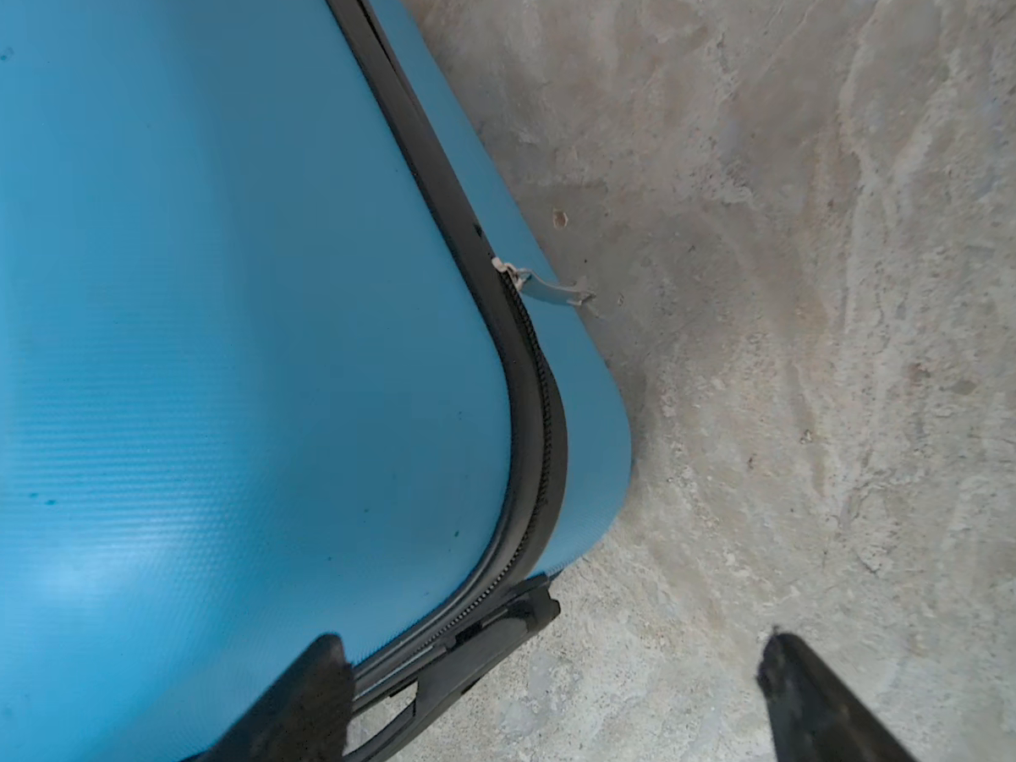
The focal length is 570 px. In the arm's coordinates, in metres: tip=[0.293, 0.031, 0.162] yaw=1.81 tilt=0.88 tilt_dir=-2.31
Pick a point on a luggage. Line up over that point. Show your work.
Luggage: at (181, 407)
Going straight down, the gripper lands at: (758, 560)
Offset right in the image ≈ -0.053 m
Offset up in the image ≈ 0.041 m
Image right, in the arm's axes = (cos(yaw), sin(yaw)) = (cos(1.81), sin(1.81)) = (-0.237, 0.972)
Image up, in the arm's axes = (-sin(yaw), cos(yaw)) = (-0.972, -0.237)
Move = offset right · image right + offset up · image up = -0.053 · (-0.237, 0.972) + 0.041 · (-0.972, -0.237) = (-0.027, -0.061) m
Target = tip + move = (0.293, 0.031) + (-0.027, -0.061) = (0.266, -0.030) m
Length of the move = √((-0.027)² + (-0.061)²) = 0.067 m
Lined up to begin with (within 0.02 m)? 0.067 ≥ 0.02, so no
